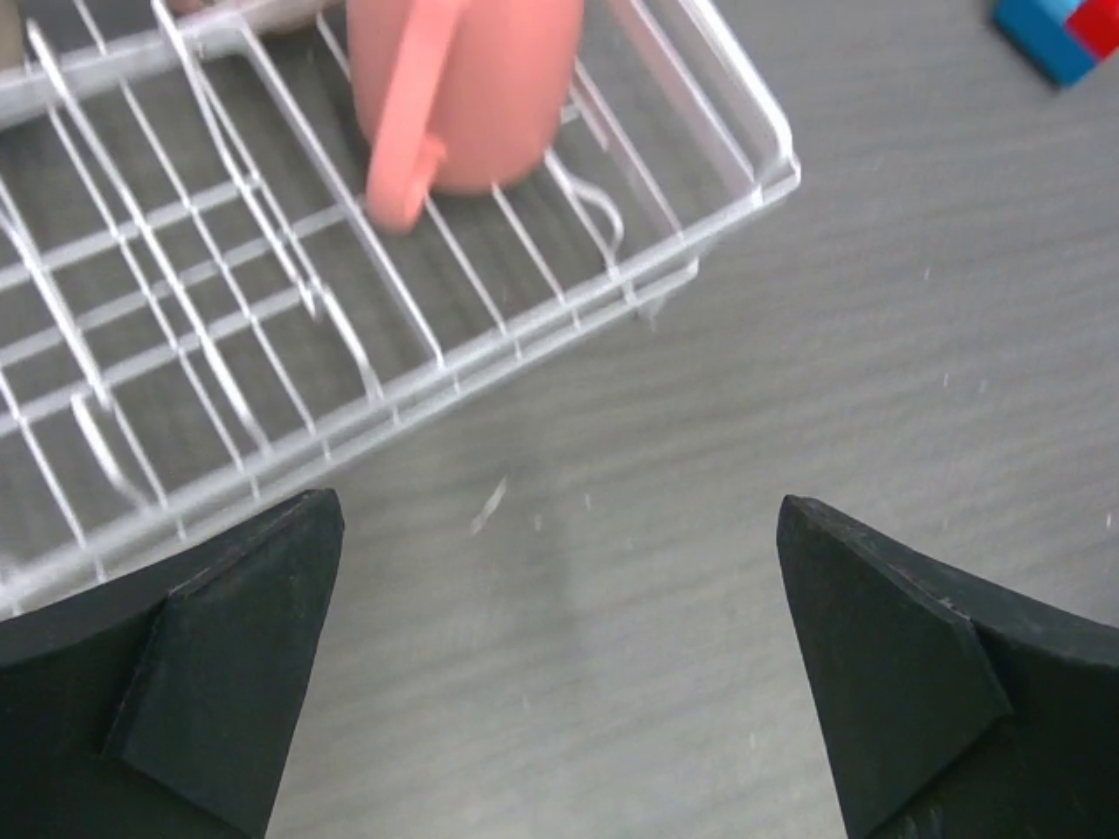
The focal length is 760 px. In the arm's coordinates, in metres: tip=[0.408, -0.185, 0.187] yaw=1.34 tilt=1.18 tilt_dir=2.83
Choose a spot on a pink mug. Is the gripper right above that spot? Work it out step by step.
Pink mug: at (464, 62)
Spot straight below the gripper: (479, 588)
Gap right in the picture ≈ -0.022 m
Gap up in the picture ≈ 0.146 m
Picture right, in the arm's axes = (cos(yaw), sin(yaw)) = (cos(1.34), sin(1.34)) = (0.229, 0.973)
Picture up, in the arm's axes = (-sin(yaw), cos(yaw)) = (-0.973, 0.229)
Move = gap right × picture right + gap up × picture up = -0.022 × (0.229, 0.973) + 0.146 × (-0.973, 0.229) = (-0.147, 0.012) m
Goal = tip + move = (0.408, -0.185) + (-0.147, 0.012) = (0.261, -0.173) m
Length of the move = √((-0.147)² + 0.012²) = 0.147 m
Lined up (within 0.02 m)? 0.147 ≥ 0.02, so no
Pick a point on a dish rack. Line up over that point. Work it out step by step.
Dish rack: at (140, 332)
Spot straight below the gripper: (479, 588)
Gap right in the picture ≈ -0.136 m
Gap up in the picture ≈ 0.091 m
Picture right, in the arm's axes = (cos(yaw), sin(yaw)) = (cos(1.34), sin(1.34)) = (0.229, 0.973)
Picture up, in the arm's axes = (-sin(yaw), cos(yaw)) = (-0.973, 0.229)
Move = gap right × picture right + gap up × picture up = -0.136 × (0.229, 0.973) + 0.091 × (-0.973, 0.229) = (-0.120, -0.111) m
Goal = tip + move = (0.408, -0.185) + (-0.120, -0.111) = (0.288, -0.296) m
Length of the move = √((-0.120)² + (-0.111)²) = 0.163 m
Lined up before moving (within 0.02 m)? 0.163 ≥ 0.02, so no
